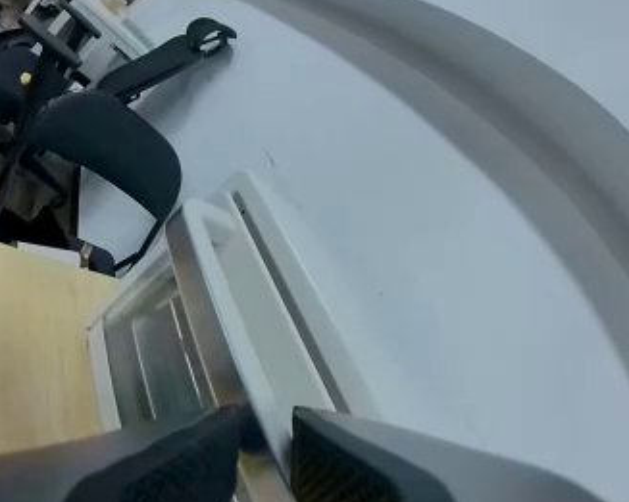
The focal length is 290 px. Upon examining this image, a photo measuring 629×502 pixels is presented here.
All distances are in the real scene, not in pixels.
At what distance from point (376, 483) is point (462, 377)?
0.481m

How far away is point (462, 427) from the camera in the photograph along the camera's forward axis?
421mm

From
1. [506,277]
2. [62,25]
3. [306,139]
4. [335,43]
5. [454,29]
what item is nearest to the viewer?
[506,277]

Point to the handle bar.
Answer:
(229, 306)

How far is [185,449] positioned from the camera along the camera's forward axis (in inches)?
2.71

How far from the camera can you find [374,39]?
77.8 centimetres

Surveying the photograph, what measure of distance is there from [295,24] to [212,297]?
119.2cm

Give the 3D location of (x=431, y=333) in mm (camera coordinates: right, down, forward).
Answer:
(209, 142, 493)

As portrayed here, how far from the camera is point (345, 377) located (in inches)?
5.98

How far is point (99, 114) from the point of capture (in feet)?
1.804

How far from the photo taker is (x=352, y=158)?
670mm

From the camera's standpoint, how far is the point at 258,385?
0.119m

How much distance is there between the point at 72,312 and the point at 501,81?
0.857m

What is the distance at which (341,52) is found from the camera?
0.805 m

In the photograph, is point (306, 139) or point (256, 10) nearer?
point (306, 139)

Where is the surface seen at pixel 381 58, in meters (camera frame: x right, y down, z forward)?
(0.201, -0.535, 0.742)

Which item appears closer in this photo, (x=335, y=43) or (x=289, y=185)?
(x=289, y=185)

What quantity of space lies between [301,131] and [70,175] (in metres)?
1.397
